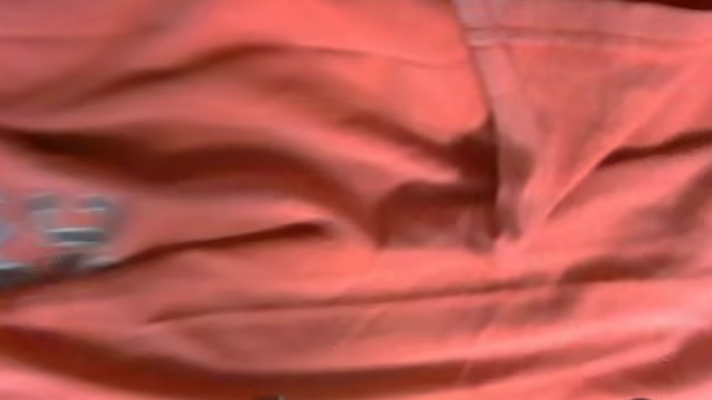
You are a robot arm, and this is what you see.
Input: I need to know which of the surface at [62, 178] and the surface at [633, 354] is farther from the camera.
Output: the surface at [62, 178]
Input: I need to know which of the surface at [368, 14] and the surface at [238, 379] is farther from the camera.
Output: the surface at [238, 379]
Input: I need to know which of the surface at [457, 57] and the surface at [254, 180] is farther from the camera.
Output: the surface at [254, 180]
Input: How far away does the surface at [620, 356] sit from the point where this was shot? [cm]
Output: 26.7 centimetres
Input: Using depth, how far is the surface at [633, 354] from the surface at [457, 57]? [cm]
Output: 15.3 centimetres
